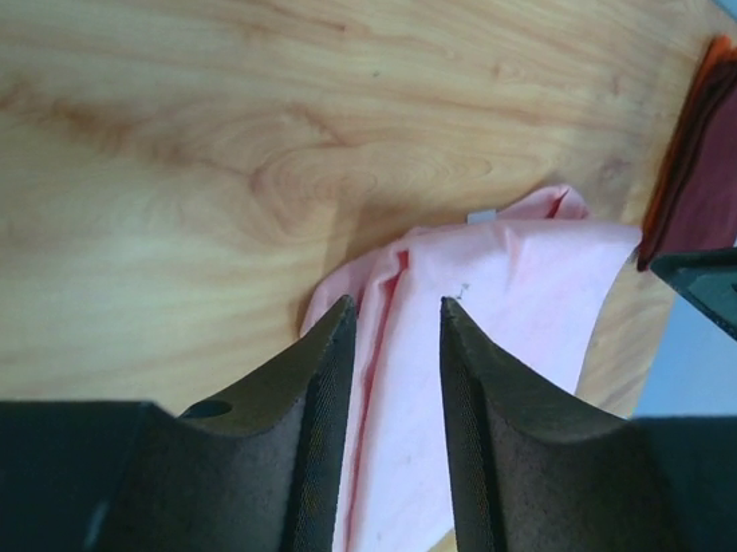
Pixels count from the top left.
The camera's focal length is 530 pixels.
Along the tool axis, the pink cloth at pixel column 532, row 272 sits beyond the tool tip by 0.100m.
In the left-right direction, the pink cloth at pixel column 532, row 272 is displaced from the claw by 0.077m to the right.
